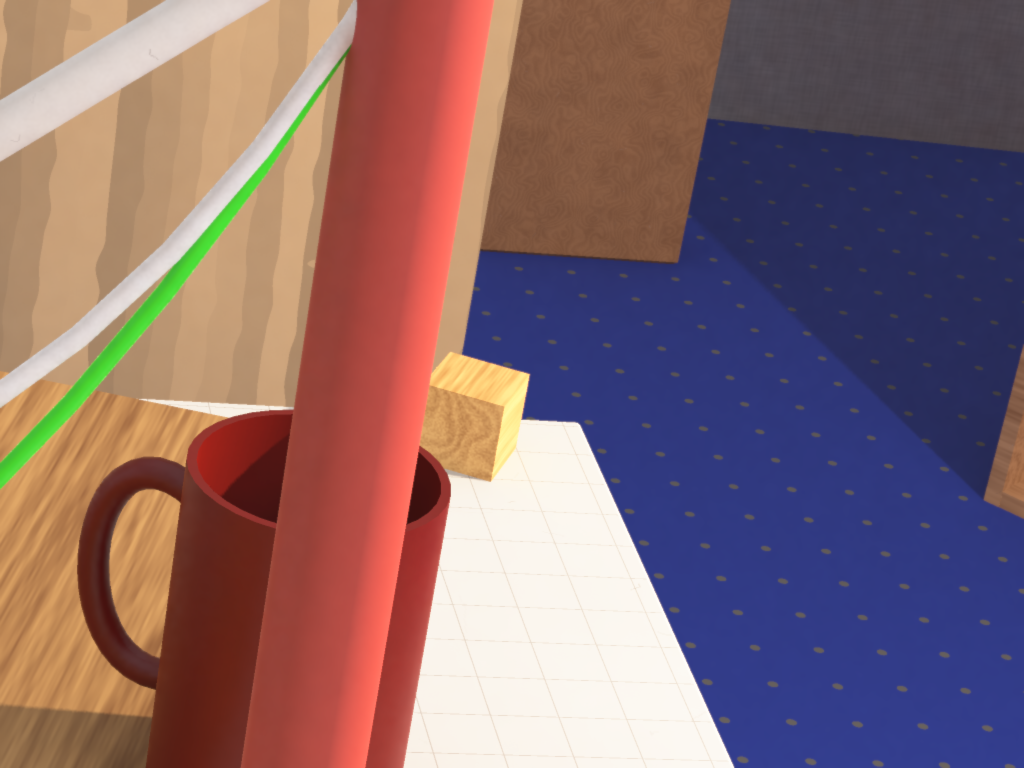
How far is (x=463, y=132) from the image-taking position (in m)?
0.581

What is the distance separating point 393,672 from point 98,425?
28.4 cm

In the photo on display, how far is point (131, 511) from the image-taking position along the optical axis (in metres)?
1.121

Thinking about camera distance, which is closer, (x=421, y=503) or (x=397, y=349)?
(x=397, y=349)

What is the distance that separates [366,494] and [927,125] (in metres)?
2.962

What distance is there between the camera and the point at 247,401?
4.865 feet

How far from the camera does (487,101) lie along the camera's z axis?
1436mm

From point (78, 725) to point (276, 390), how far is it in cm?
50.2

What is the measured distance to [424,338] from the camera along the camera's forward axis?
59.8 cm

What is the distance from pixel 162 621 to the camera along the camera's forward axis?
41.62 inches

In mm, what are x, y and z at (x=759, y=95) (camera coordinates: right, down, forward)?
(272, -317, 3471)

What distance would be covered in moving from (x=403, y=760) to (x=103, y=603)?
10.5 cm

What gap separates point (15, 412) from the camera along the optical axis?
1.174 meters

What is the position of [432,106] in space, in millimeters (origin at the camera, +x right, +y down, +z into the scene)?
(-14, -50, 573)

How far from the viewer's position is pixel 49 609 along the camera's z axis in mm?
1052

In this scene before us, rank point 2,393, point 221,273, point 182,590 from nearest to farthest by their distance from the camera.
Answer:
point 2,393 < point 182,590 < point 221,273

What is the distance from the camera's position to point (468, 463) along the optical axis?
3.890 ft

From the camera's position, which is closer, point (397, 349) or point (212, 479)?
point (397, 349)

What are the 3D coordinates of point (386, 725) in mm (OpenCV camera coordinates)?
(-37, 101, 935)

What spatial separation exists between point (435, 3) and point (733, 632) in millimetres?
1926

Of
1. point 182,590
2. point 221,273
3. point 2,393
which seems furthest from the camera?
point 221,273

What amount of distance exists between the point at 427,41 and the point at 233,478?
15.96 inches
